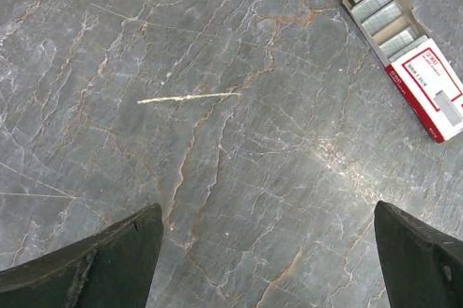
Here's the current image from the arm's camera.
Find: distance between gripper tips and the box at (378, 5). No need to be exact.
20 cm.
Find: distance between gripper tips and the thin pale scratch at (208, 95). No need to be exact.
13 cm.
